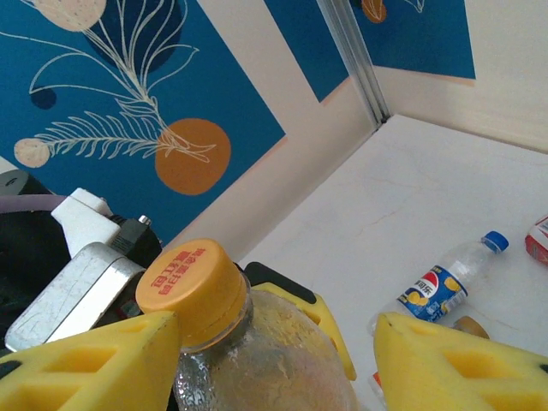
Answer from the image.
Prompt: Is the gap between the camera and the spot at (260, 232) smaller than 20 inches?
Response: no

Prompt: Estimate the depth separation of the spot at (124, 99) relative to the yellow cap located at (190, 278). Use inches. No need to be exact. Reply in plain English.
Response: The difference in camera distance, the spot at (124, 99) minus the yellow cap located at (190, 278), is 19 inches.

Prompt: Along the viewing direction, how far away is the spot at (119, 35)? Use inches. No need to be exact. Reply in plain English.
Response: The photo places the spot at (119, 35) at a depth of 21 inches.

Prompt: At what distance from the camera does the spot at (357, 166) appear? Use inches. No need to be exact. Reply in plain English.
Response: The estimated depth of the spot at (357, 166) from the camera is 30 inches.

